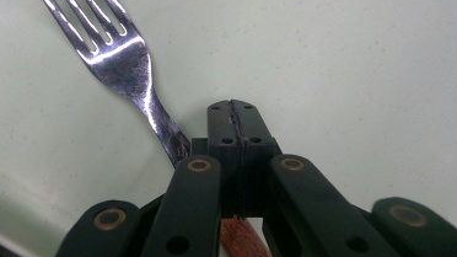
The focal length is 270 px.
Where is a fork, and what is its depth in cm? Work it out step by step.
Pixel: (116, 55)
Edges: (99, 79), (146, 48)
Size in the image = √((146 − 99)² + (79 − 48)²) = 56 px
Actual size ≈ 2.2 cm
Distance from the camera = focal length × actual size / size in the image = 270 × 2.2 / 56 = 10.6 cm
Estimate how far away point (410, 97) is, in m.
0.122
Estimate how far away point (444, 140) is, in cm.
12.4
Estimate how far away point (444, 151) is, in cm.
12.4
